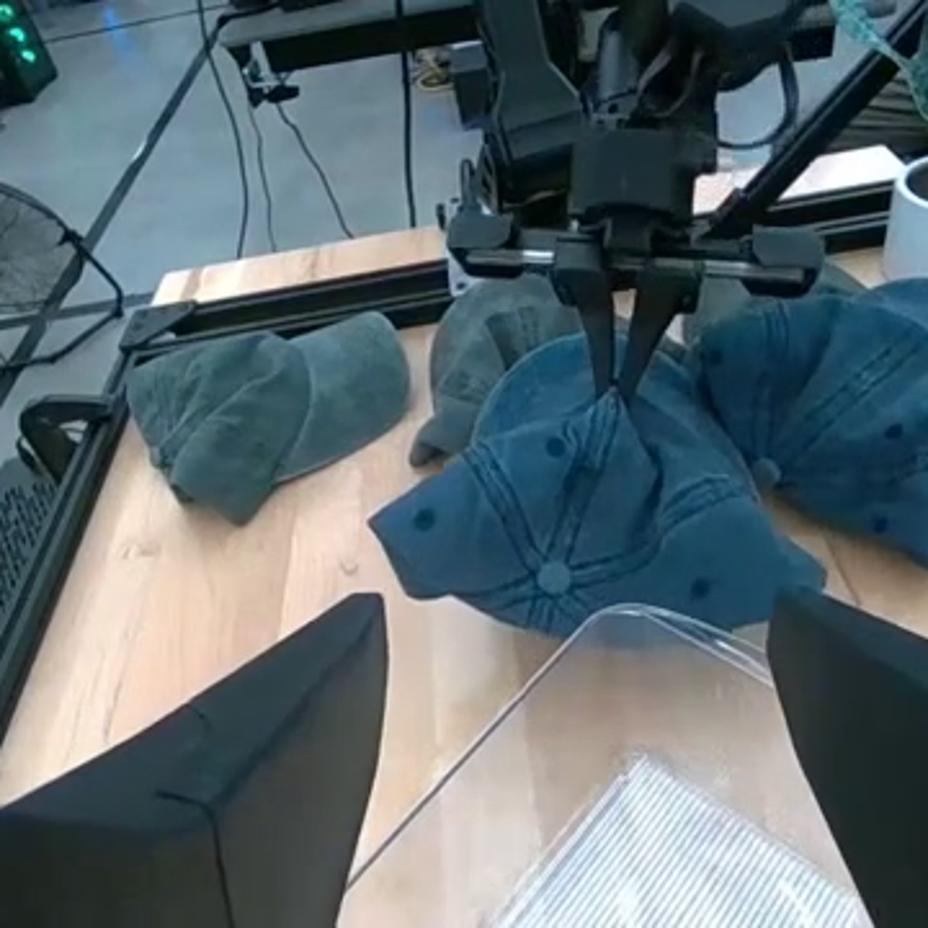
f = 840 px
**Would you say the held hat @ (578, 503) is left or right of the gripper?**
right

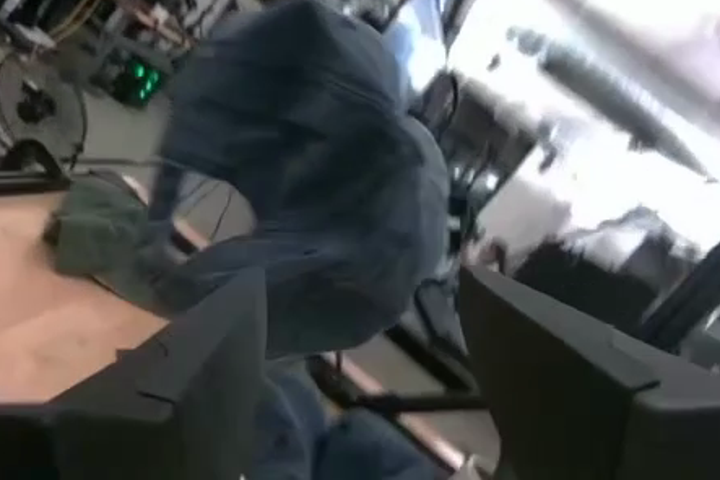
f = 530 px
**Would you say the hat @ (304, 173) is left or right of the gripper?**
left

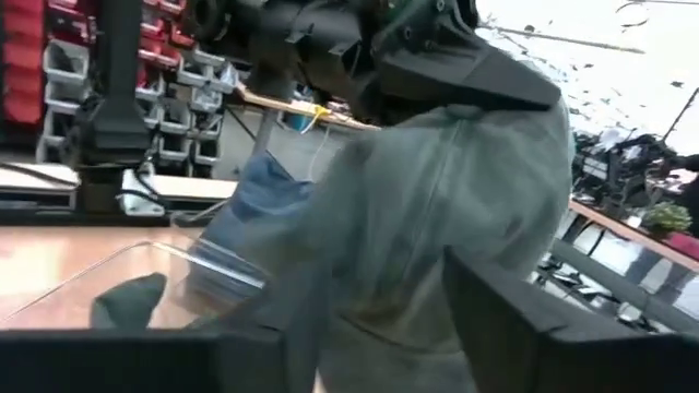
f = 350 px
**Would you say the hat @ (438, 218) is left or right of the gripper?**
right

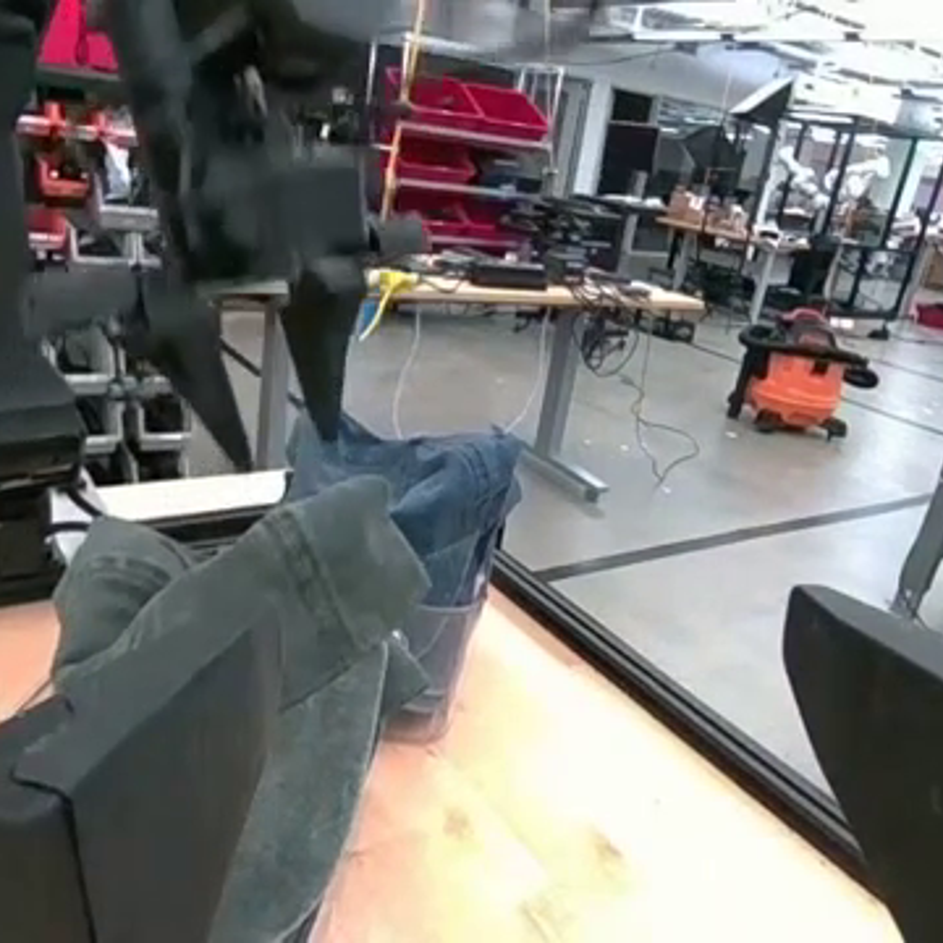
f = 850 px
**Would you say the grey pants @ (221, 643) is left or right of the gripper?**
left

